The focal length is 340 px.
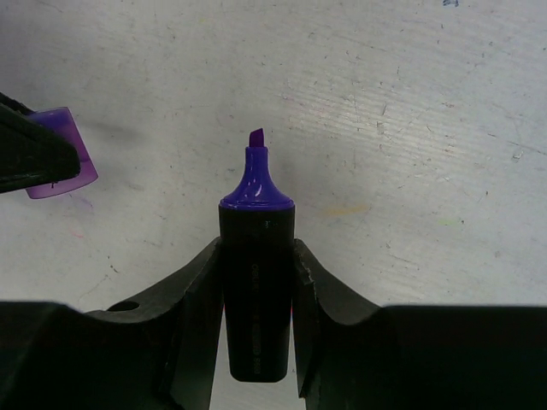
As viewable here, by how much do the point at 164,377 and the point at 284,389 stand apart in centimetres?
15.3

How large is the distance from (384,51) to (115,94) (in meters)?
0.143

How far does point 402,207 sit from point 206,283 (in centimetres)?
11.2

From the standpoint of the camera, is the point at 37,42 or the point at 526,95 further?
the point at 37,42

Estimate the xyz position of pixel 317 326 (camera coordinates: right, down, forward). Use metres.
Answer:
(0.010, 0.026, 0.074)

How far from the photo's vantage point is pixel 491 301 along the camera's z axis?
0.171m

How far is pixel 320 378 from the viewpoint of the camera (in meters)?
0.070

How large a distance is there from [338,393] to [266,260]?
0.199 ft

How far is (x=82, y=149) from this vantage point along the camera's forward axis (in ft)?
0.440

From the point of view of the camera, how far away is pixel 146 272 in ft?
0.654

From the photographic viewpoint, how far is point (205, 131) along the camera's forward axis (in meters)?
0.179

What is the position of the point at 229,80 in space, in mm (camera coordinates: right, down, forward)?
(-23, -67, 173)

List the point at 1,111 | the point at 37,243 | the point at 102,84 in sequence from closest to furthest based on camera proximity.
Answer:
the point at 1,111 → the point at 102,84 → the point at 37,243

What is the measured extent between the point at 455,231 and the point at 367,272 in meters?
0.049

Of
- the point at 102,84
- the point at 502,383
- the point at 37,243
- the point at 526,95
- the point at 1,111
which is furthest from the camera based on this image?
the point at 37,243

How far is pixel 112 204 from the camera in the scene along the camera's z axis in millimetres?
195

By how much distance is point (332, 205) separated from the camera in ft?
0.576

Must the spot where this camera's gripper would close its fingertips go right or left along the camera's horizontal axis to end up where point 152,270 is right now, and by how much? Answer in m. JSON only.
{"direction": "left", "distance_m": 0.066}

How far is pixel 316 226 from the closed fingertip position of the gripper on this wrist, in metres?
0.042

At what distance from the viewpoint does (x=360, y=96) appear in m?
0.164

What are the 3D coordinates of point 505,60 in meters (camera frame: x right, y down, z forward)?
(0.106, -0.069, 0.152)

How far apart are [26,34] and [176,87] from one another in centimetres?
9.3

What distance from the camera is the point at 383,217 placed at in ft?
0.566

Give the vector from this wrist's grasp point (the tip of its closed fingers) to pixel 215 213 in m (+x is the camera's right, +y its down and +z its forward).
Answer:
(-0.026, -0.014, 0.037)

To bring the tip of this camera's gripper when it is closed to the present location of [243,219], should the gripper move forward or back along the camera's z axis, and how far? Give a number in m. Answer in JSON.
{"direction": "back", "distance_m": 0.033}

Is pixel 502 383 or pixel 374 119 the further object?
pixel 374 119
